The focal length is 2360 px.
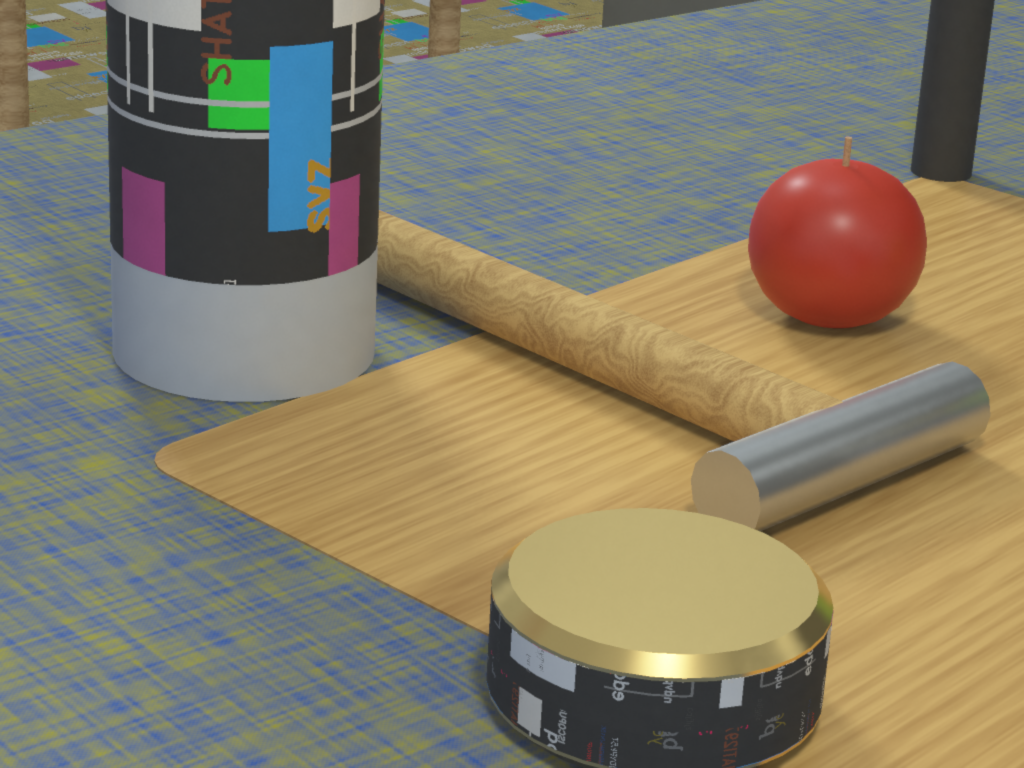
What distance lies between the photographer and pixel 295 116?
724 millimetres

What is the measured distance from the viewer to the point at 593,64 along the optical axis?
1.153m

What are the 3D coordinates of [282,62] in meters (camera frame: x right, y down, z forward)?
(-0.070, -0.098, 0.715)

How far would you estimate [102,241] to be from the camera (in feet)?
2.917

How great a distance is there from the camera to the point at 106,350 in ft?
2.599

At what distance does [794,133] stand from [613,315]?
0.318 metres

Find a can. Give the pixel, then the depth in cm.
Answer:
[658,641], 55.4 cm

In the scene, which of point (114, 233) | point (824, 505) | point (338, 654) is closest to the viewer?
point (338, 654)

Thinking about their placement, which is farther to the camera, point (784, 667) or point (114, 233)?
point (114, 233)

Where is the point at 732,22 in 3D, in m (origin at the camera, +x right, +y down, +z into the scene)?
(0.116, -0.191, 1.243)

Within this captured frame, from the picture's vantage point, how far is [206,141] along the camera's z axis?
2.371 feet

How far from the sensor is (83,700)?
58.6 centimetres

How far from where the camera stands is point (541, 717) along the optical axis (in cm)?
56.5

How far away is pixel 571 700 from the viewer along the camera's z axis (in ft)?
1.827

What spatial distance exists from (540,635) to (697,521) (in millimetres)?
72

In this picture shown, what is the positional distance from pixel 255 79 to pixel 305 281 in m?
0.069

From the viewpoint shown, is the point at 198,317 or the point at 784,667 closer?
the point at 784,667

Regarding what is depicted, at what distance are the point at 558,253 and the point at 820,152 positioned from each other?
188mm
